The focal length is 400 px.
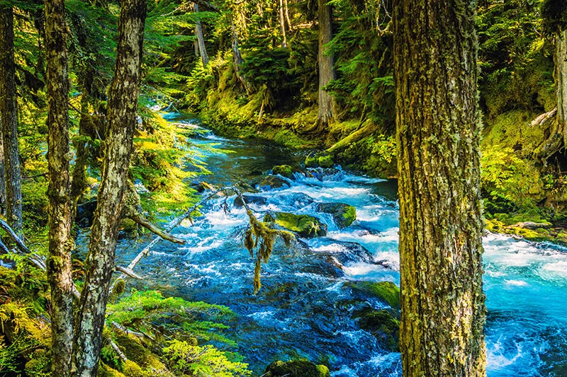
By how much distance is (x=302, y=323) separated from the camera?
662 centimetres

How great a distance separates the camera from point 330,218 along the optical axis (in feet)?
35.7

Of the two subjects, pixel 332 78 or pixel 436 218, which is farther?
pixel 332 78

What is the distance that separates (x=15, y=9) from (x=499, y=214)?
34.8ft

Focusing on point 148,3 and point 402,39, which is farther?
point 148,3

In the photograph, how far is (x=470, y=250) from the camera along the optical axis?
107 inches

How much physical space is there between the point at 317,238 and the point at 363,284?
253 cm

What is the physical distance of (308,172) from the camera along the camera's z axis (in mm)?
14836

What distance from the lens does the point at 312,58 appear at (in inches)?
774

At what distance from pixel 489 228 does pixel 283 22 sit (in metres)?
16.0

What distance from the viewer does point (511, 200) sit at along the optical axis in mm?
9883

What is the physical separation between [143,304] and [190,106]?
28190 mm

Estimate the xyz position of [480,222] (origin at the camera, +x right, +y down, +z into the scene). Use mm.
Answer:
(1347, 232, 2732)

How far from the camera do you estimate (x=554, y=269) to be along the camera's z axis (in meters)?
7.80

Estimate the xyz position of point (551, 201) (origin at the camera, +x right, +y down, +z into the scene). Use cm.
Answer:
(627, 31, 937)

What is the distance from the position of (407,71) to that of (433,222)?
1.03 meters

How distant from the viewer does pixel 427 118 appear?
264 centimetres

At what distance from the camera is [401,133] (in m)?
2.80

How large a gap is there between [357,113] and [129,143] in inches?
631

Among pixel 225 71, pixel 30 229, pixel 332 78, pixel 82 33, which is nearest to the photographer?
pixel 82 33

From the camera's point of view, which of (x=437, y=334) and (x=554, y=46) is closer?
(x=437, y=334)

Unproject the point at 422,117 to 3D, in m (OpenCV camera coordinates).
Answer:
(0.92, -0.47, 2.66)

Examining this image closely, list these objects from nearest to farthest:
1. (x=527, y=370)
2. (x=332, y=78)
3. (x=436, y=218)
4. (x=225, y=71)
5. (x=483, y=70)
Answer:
(x=436, y=218)
(x=527, y=370)
(x=483, y=70)
(x=332, y=78)
(x=225, y=71)
